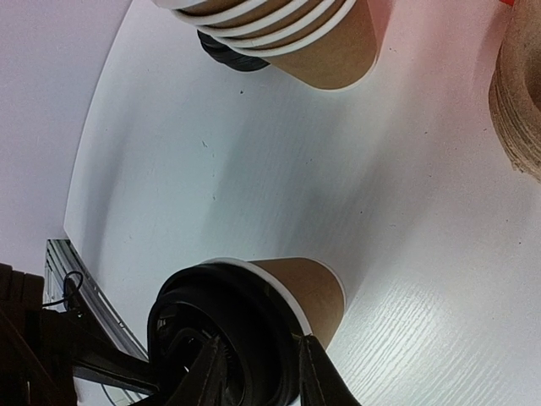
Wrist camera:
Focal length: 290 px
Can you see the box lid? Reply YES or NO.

NO

is there a black dome lid here
Reply YES or NO.

YES

Taking depth into account, what's the distance between the spot at (x=132, y=136) and the spot at (x=478, y=133)? Report lengths in mm.

367 mm

Give me the depth of the spot at (x=112, y=392). Report lengths in mm.

382 mm

From the spot at (x=439, y=272), how far is the brown kraft cup at (x=314, y=292)? Report lengths in mm. It may not be in the frame, in which case answer missing.

84 mm

